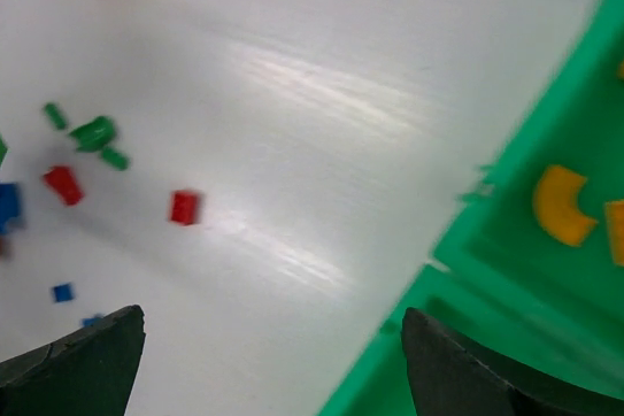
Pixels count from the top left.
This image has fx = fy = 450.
The camera is separated from the green tray at (552,303) by 19.1 centimetres.
The side-to-side move that centers the gripper on the green tray at (552,303) is 11.8 centimetres right.
